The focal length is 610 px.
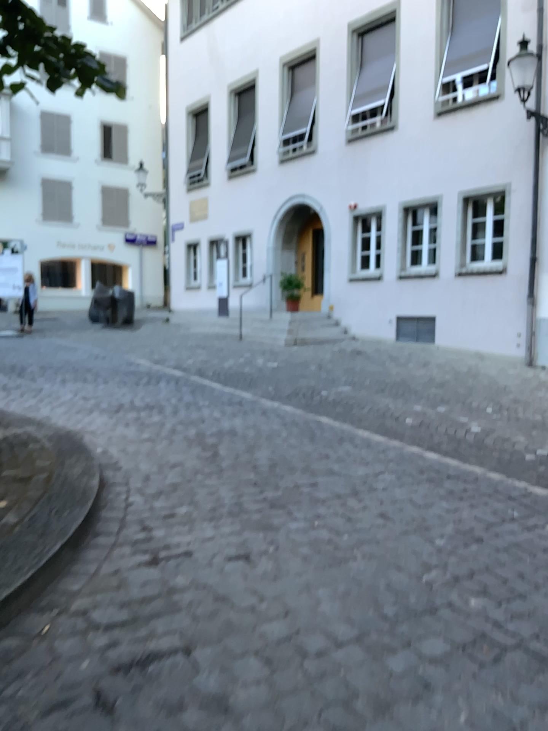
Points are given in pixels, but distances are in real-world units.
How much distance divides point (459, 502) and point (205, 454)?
1.91 m

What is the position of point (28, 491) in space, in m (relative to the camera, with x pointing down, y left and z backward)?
(0.74, 1.35, -3.40)

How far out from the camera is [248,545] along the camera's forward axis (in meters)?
3.12

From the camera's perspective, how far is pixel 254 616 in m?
2.42

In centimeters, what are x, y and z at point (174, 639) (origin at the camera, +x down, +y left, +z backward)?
(101, 35, -219)

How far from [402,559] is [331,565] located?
1.32ft

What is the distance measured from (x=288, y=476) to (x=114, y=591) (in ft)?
6.67

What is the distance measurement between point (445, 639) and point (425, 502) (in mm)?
1753

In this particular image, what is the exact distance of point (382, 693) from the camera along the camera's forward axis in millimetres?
2014

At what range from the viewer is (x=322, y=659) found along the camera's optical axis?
2172 mm

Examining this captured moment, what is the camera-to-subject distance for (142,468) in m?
4.26

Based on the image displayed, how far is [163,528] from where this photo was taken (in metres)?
3.25

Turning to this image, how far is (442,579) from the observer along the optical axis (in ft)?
9.60

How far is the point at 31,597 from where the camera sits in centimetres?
238

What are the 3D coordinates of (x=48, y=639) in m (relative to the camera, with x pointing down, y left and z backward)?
(0.98, 0.78, -2.13)

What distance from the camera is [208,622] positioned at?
234 cm
